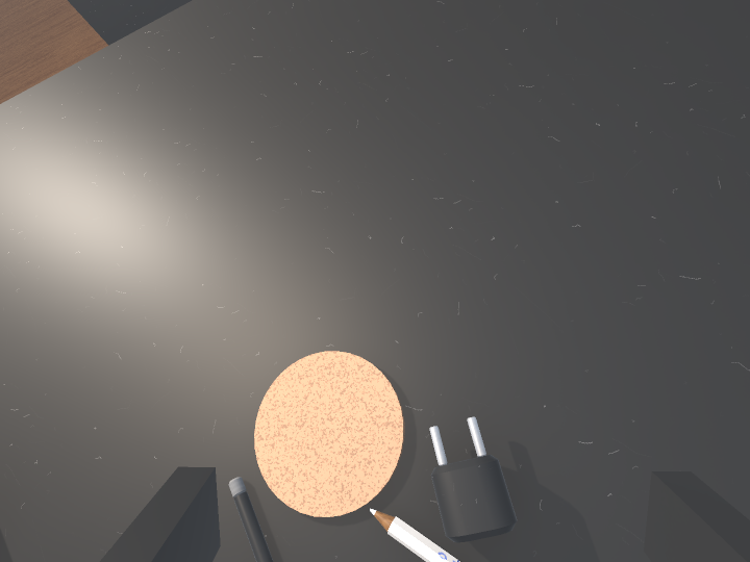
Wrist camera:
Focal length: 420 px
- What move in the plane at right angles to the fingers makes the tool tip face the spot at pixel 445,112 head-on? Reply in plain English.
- 3.2 cm to the right and 13.6 cm up should do it.
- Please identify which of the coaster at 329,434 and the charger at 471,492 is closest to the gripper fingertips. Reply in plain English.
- The answer is the charger.
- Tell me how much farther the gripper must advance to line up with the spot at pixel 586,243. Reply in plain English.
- It's 15.5 cm.
